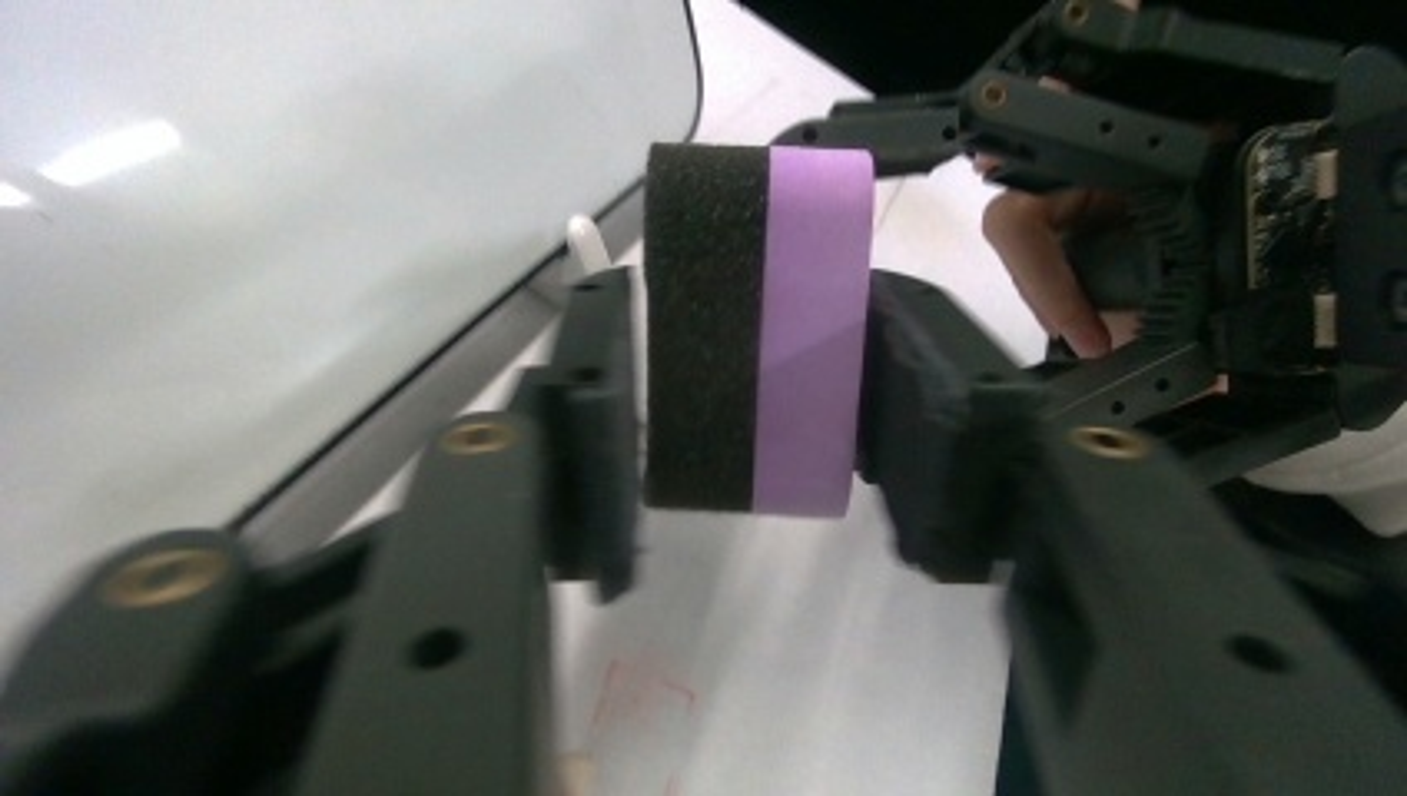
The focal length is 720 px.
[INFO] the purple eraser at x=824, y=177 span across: 1.4 cm
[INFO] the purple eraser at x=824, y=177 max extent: 5.1 cm
